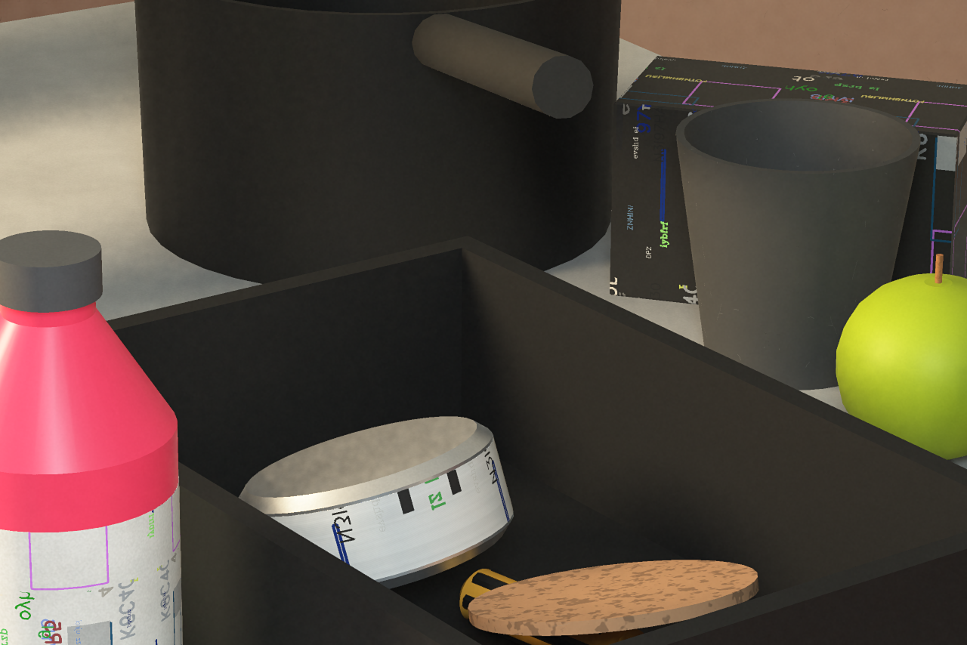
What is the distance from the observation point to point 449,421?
4.038ft

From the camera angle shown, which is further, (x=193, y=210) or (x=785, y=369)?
(x=193, y=210)

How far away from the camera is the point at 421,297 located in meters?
1.317

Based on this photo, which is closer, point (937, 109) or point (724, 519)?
point (724, 519)

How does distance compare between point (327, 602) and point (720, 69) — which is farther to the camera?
point (720, 69)

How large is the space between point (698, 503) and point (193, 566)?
0.193m

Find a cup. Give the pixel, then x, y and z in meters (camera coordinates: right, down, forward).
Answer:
(792,225), at (0.111, -0.035, 1.367)

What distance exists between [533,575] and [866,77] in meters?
0.343

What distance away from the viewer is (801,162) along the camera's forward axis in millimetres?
1442

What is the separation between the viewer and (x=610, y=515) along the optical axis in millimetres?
1281

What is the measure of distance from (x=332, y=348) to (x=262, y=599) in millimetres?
215

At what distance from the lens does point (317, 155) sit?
147.3 cm

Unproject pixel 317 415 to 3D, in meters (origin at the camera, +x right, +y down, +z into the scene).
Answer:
(-0.057, 0.032, 1.305)

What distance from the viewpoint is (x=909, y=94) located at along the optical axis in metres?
1.477

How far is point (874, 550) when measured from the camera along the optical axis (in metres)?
1.169

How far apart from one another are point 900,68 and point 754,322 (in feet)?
8.122

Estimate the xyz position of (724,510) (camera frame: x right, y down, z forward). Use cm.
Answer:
(7.8, 6.1, 122.8)

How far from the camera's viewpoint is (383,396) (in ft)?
4.330
